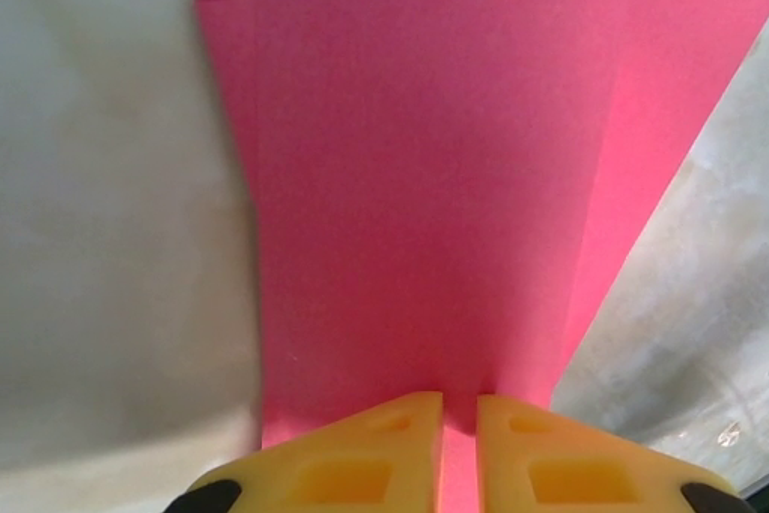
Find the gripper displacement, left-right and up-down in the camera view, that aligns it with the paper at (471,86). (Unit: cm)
Right 0.1 cm / up 5.4 cm

